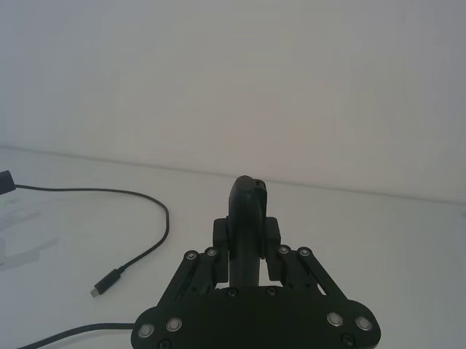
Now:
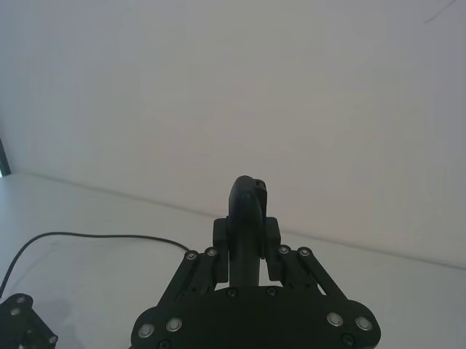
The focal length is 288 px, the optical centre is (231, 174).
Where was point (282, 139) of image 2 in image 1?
[237, 87]
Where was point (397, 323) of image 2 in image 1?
[339, 237]
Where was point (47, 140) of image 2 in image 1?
out of view
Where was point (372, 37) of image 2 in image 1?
out of view
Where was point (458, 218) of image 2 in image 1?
[391, 152]
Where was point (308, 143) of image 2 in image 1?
[262, 89]
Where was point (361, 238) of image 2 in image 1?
[312, 177]
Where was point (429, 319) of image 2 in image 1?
[364, 232]
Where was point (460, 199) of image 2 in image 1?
[392, 134]
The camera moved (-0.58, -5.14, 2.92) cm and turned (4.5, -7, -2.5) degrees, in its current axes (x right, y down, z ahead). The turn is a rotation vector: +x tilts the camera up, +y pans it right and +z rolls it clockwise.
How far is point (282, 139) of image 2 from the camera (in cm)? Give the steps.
Match in image 1: (237, 87)
Lens distortion: small
Without the rotation = (237, 87) rotated by (-4.5, 7, 2.5) degrees = (275, 111)
Parallax in y = 111 - 139 = -28 px
Pixels from centre = 111 - 174 = -63 px
Depth = (focal length * move down - pixels from centre * move ahead) / parallax = (288 * (-5.14) - (-63) * 2.92) / (-28) = (-1480.32 - (-183.96)) / (-28) = -1296.36 / (-28) = 46.3 cm
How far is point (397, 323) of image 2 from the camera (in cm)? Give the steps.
Match in image 1: (339, 237)
Lens distortion: small
Without the rotation = (339, 237) rotated by (-4.5, 7, 2.5) degrees = (381, 271)
Parallax in y = 271 - 323 = -52 px
Pixels from centre = 271 - 174 = 97 px
Depth = (focal length * move down - pixels from centre * move ahead) / parallax = (288 * (-5.14) - 97 * 2.92) / (-52) = (-1480.32 - 283.24) / (-52) = -1763.56 / (-52) = 33.9 cm
